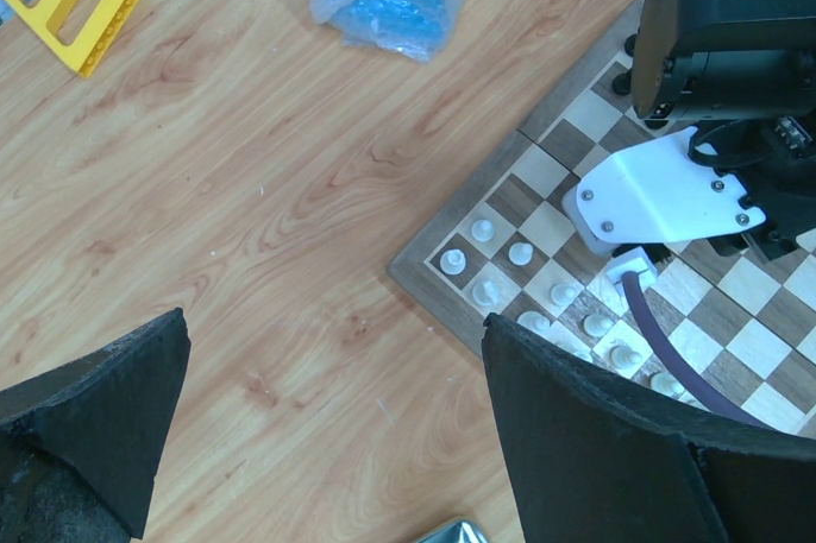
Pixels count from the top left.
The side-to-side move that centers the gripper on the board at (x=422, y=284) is 6 centimeters right.
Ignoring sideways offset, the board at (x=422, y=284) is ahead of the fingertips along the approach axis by 14 centimeters.
